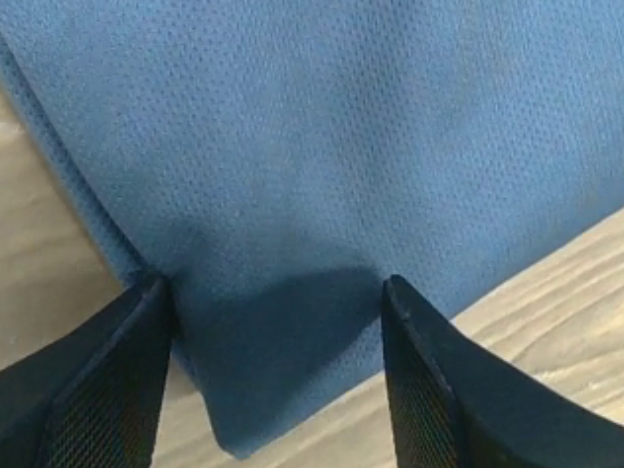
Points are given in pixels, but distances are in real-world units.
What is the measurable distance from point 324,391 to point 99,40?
8.8 cm

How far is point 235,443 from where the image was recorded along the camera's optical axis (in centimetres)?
16.6

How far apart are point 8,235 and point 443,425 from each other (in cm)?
8.9

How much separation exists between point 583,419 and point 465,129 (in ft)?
0.301

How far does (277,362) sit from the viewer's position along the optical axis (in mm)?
163

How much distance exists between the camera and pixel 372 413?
0.612 feet

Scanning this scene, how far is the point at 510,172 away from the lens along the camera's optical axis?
0.561 feet

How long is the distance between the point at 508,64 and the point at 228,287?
7.4 centimetres

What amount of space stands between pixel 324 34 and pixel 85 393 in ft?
0.269

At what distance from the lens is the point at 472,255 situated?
0.574 feet

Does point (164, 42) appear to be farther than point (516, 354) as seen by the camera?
No

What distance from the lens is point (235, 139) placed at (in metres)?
0.144

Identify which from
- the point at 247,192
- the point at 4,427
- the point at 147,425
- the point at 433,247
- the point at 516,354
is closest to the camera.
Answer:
the point at 4,427

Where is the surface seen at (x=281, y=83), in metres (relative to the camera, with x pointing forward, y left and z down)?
(0.145, 0.006, -0.028)

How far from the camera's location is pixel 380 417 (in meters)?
0.188

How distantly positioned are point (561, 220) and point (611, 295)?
34 millimetres

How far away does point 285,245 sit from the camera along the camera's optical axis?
156 mm

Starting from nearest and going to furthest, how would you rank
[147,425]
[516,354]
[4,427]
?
1. [4,427]
2. [147,425]
3. [516,354]

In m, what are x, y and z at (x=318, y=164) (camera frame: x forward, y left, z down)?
(0.153, -0.001, -0.014)

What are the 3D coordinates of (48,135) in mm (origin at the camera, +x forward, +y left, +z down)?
(133, 46, -17)

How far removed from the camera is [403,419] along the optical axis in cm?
11.8

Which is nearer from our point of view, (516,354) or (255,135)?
(255,135)
